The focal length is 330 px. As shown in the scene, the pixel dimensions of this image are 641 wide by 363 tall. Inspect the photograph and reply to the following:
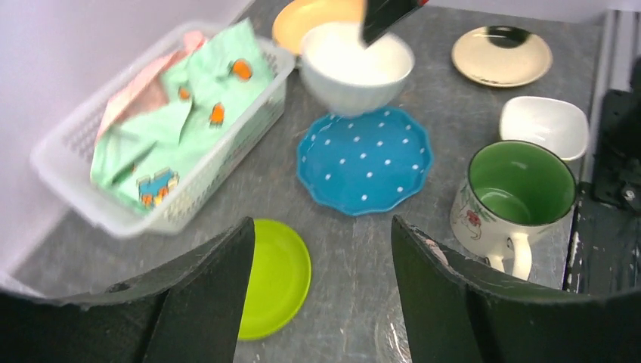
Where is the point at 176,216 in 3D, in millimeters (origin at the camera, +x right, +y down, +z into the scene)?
(-202, 46, 441)

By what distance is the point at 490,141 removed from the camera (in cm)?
48.2

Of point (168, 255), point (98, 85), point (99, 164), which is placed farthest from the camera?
point (98, 85)

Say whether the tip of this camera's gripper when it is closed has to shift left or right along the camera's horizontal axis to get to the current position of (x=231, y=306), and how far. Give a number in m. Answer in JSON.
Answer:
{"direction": "left", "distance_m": 0.030}

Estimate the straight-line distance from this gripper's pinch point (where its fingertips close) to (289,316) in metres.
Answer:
0.275

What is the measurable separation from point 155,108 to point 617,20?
31.92 inches

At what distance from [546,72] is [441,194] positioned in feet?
0.959

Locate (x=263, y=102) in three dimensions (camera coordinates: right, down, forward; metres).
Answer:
(-0.086, -0.110, 0.450)

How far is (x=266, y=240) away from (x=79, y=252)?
29.8cm

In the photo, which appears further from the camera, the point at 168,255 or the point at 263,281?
the point at 168,255

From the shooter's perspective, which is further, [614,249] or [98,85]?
[98,85]

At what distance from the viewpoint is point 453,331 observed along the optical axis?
77 mm

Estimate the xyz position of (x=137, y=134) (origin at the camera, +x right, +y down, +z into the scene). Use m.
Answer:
(-0.300, -0.077, 0.518)

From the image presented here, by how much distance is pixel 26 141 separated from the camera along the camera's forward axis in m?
0.484

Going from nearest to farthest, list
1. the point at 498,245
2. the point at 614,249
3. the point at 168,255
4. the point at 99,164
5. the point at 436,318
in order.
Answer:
the point at 436,318 < the point at 498,245 < the point at 614,249 < the point at 168,255 < the point at 99,164

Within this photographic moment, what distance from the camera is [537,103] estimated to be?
44.9 cm

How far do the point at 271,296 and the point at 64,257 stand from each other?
34.0cm

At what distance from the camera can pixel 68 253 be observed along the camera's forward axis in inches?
19.41

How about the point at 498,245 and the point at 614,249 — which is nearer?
the point at 498,245

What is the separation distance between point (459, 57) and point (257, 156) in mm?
383

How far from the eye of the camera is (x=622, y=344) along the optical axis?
1.47 inches

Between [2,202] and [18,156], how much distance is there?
0.232 ft

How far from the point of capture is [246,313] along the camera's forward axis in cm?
40.2

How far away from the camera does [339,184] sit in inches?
18.53

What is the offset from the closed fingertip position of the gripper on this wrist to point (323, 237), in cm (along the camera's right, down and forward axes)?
(-0.1, 5.6, 29.4)

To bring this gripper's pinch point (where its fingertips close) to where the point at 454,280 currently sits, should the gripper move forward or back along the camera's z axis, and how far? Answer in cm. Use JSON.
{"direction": "back", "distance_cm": 7.1}

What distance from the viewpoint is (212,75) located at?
0.541 m
